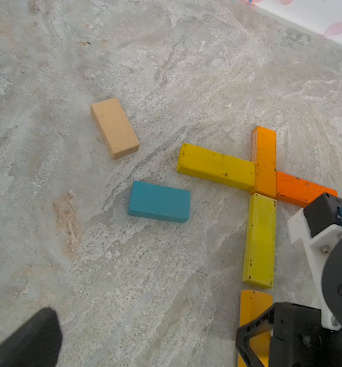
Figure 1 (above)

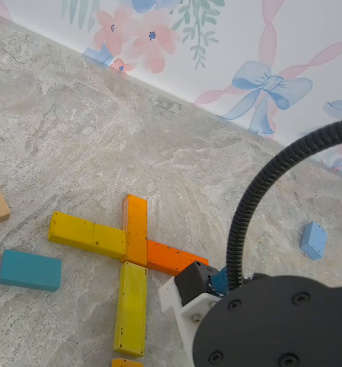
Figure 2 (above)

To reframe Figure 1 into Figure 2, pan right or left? right
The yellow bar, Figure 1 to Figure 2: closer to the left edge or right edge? left edge
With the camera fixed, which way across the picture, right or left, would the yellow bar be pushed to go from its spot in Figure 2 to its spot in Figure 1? right
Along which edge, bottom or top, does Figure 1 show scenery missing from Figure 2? bottom
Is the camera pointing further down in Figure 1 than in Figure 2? yes
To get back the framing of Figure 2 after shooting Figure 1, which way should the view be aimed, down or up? up
